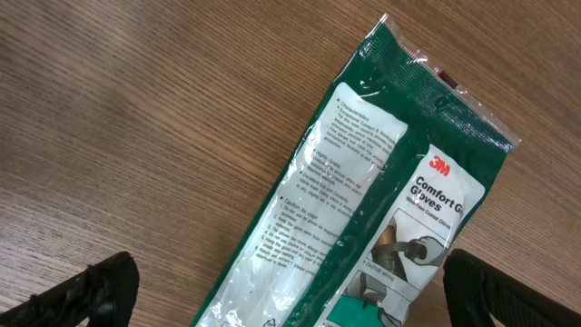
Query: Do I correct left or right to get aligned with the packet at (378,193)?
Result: right
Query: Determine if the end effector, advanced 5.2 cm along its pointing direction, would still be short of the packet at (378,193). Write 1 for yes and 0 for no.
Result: 1
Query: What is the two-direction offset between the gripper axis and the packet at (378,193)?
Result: 5.5 cm to the right, 2.6 cm down
